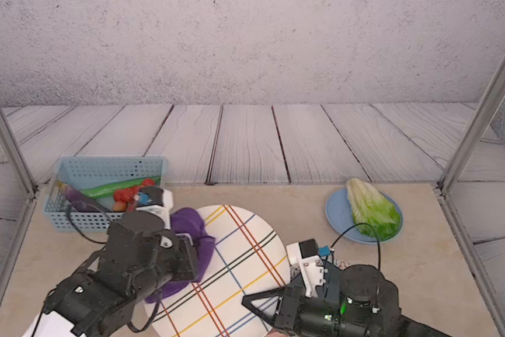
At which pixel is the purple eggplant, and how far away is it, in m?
(79, 201), 1.173 m
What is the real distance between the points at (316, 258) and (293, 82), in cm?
53.4
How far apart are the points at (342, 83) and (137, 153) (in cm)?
55.2
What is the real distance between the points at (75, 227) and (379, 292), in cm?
39.0
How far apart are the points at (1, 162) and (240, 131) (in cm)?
62.3
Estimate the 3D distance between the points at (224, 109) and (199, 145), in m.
0.12
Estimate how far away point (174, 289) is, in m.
0.73
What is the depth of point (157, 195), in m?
0.66
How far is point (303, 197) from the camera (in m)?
1.22
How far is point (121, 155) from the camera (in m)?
1.19
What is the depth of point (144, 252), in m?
0.54
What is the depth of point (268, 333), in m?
0.66
